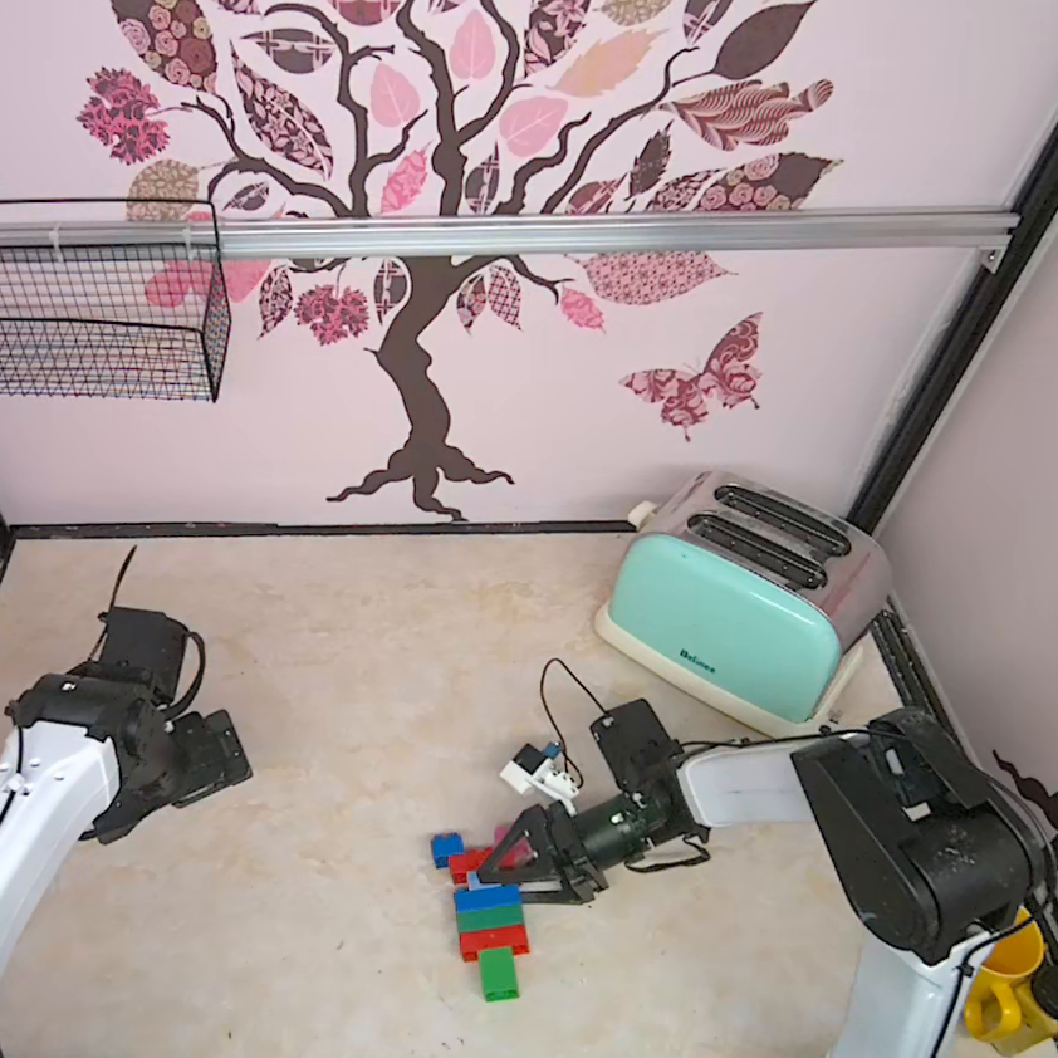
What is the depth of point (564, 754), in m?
0.922
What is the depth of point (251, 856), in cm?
94.4
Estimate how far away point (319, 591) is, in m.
1.173
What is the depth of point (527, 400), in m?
1.152
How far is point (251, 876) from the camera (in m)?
0.932
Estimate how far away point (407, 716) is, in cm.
104.8
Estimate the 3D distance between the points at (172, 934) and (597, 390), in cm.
79.2
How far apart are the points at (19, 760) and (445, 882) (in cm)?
49.8
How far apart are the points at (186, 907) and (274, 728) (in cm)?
22.4
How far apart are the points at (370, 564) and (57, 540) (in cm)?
43.2
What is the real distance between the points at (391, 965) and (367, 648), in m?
0.387
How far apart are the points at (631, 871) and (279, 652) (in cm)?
48.6
